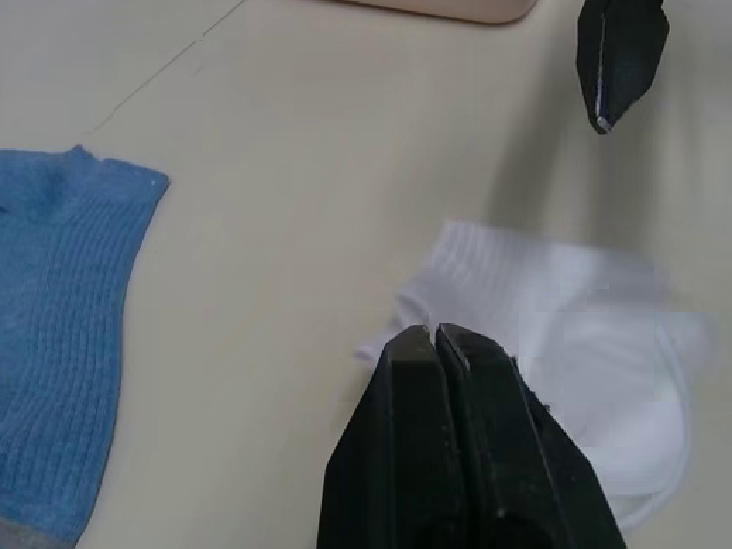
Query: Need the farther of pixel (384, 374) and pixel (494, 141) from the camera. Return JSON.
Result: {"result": "pixel (494, 141)"}
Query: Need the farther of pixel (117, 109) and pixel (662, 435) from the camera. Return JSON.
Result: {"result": "pixel (117, 109)"}
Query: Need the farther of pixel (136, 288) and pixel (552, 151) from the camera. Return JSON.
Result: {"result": "pixel (552, 151)"}
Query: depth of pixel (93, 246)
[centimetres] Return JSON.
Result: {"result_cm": 24.0}
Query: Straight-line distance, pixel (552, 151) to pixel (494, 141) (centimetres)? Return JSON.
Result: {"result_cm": 2.8}
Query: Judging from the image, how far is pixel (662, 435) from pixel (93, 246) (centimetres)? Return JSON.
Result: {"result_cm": 22.9}
